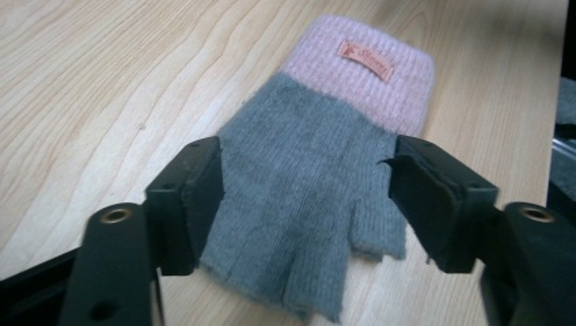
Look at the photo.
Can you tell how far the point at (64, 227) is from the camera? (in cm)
14 cm.
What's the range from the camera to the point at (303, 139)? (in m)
0.17 m.
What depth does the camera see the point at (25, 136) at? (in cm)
16 cm.
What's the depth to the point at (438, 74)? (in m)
0.22 m.
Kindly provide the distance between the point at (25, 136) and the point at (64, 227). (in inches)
2 in.
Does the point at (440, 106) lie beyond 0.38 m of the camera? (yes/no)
No.
